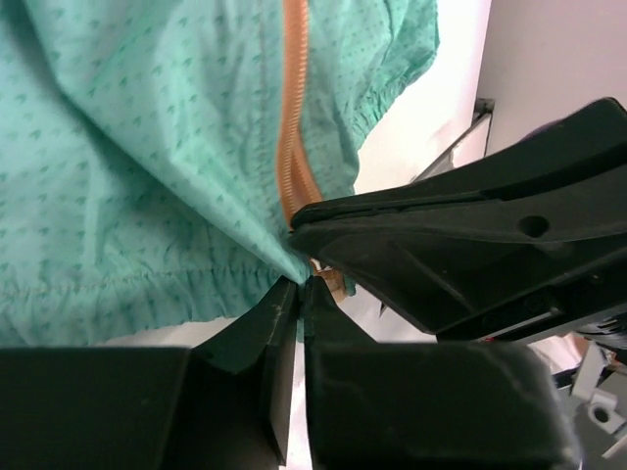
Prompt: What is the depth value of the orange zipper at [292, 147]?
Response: around 145 mm

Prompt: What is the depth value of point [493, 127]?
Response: around 632 mm

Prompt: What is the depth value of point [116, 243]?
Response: around 121 mm

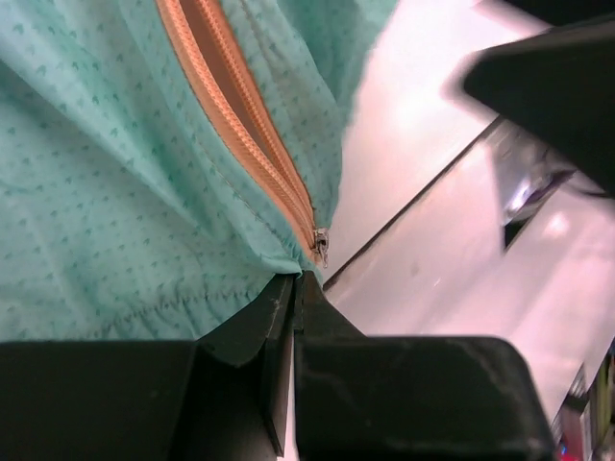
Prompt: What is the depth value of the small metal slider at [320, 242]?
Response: around 165 mm

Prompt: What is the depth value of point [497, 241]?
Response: around 348 mm

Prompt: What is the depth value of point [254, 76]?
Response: around 144 mm

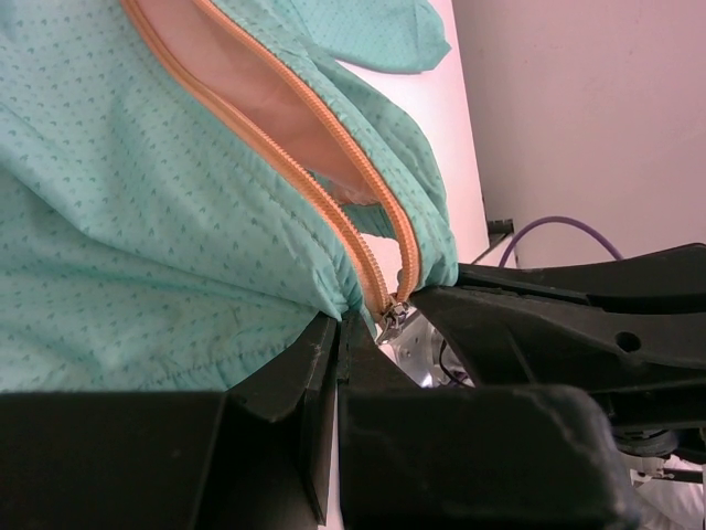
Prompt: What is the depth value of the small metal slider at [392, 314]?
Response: around 155 mm

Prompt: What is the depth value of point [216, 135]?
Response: around 166 mm

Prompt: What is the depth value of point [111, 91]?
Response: around 184 mm

